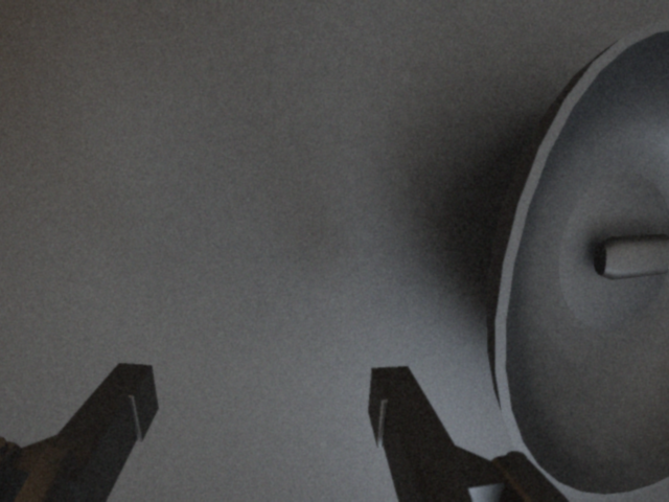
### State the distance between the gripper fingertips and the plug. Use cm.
The fingertips are 15.0 centimeters from the plug.

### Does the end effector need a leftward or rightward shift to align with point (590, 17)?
Confirmed: right.

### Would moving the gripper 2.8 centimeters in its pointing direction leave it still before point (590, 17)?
Yes.

